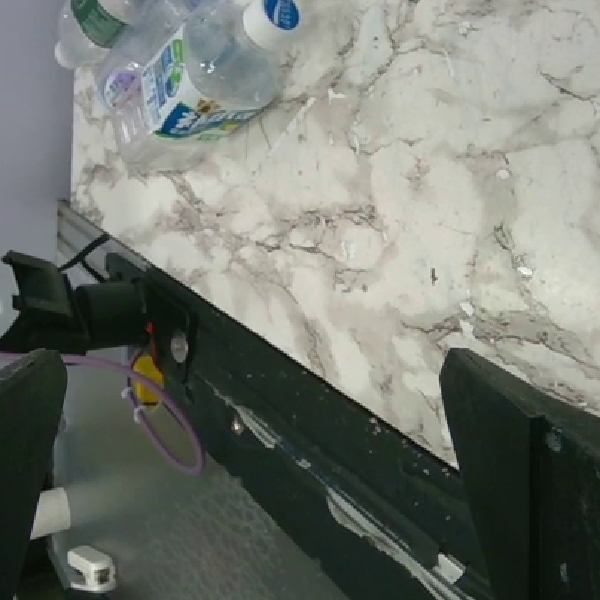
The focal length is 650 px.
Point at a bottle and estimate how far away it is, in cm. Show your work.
Pixel: (210, 84)
Opposite edges: (172, 37), (252, 117)
Apparent size = √((252 - 172)² + (117 - 37)²) = 113 px
Actual size ≈ 7.1 cm
Distance = focal length · actual size / apparent size = 650 · 7.1 / 113 = 40.8 cm
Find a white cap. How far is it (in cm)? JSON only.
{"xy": [271, 14], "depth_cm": 36.7}
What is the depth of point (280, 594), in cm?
47.8
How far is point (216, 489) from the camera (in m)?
0.55
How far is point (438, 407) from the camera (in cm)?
34.0
